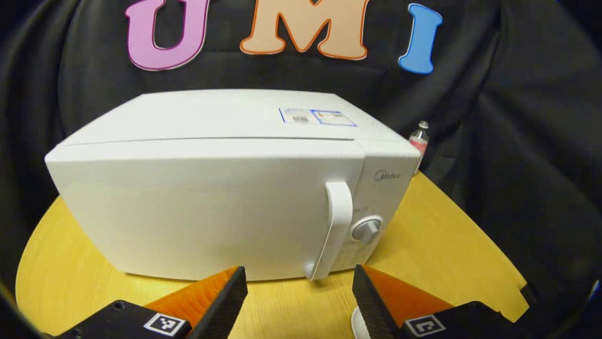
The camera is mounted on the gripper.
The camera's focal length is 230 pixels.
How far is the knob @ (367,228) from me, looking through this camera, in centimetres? Roughly 24.3 centimetres
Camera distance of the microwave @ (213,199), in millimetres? Roughly 187 millimetres
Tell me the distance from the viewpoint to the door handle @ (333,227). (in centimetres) Roughly 18.7 centimetres
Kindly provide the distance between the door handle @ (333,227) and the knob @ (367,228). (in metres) Roughly 0.077 metres
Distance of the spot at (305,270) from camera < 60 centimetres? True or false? True
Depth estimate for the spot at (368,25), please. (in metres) Roughly 0.500 metres
